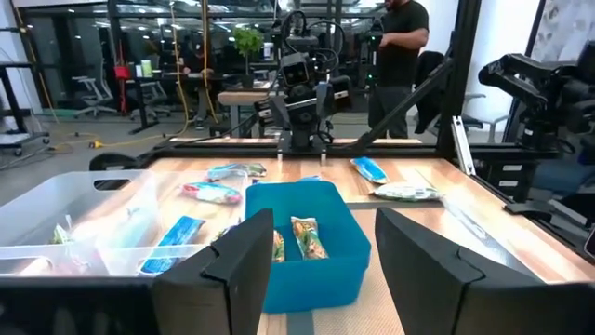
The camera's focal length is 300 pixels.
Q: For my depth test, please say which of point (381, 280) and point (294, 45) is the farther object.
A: point (294, 45)
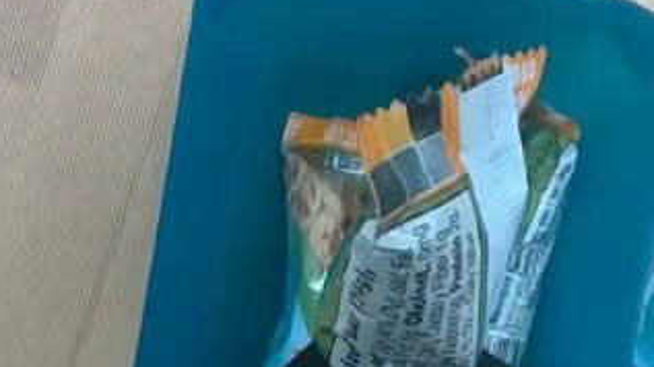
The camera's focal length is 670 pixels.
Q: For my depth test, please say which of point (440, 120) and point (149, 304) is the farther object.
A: point (149, 304)
